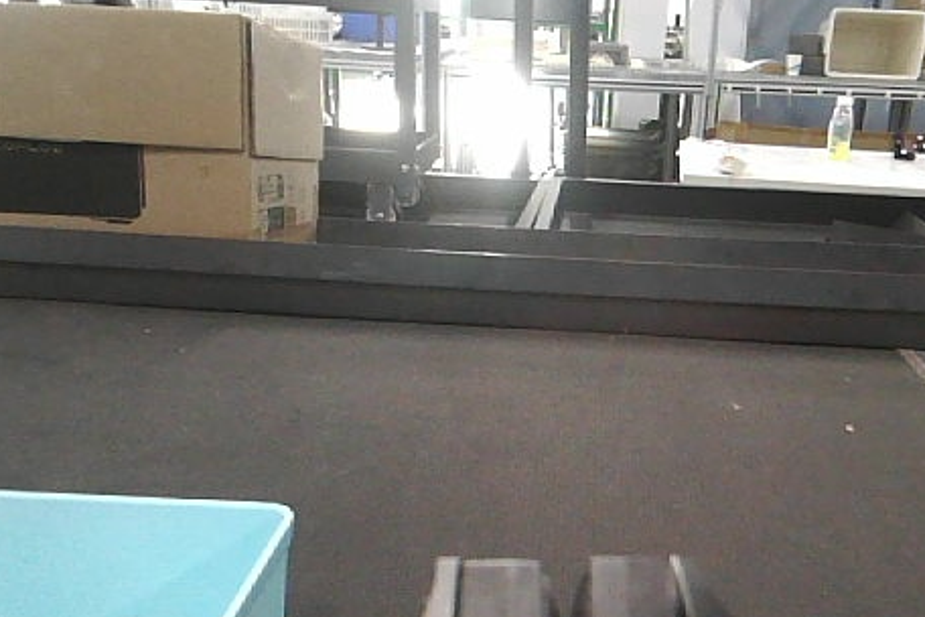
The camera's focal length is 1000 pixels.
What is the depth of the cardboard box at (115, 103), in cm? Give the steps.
Actual size: about 21.4 cm
Edge pixels: (109, 228), (120, 9)
Apparent size = sqrt((120 - 109)^2 + (228 - 9)^2) = 219 px
Depth = focal length * actual size / apparent size = 1000 * 21.4 / 219 = 97.7 cm
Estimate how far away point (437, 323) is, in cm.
103.8
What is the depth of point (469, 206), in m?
1.733
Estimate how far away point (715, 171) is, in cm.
221.9
